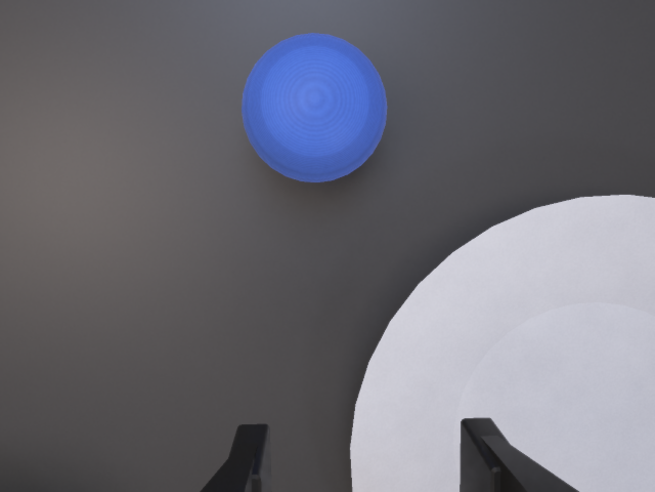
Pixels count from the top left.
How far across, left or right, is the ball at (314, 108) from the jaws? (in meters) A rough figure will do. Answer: Left: 0.01 meters.
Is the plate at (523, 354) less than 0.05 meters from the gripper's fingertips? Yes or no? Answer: No.
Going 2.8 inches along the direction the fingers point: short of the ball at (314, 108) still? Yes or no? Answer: No.
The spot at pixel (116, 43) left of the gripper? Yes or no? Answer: Yes.
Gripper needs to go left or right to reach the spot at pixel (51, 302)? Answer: Left.
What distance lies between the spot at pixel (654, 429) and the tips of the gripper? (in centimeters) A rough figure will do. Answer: Approximately 14 centimeters.
